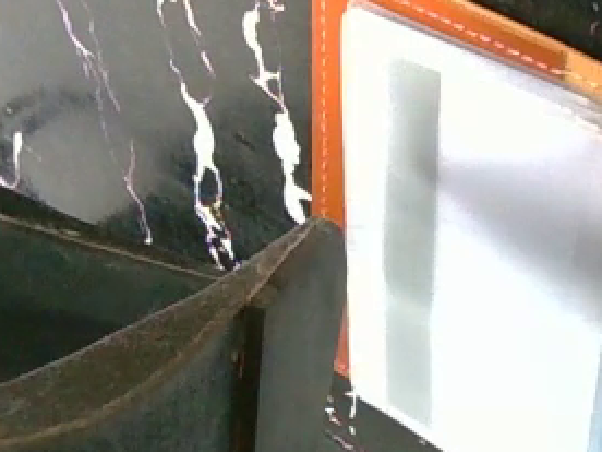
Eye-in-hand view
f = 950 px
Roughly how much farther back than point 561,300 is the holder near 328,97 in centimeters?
3.7 cm
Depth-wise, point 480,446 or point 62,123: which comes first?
point 480,446
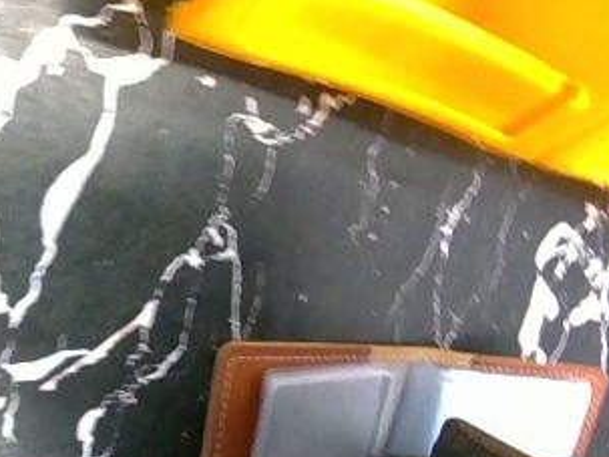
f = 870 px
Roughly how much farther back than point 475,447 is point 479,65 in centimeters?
8.8 cm
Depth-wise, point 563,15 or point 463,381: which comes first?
point 563,15
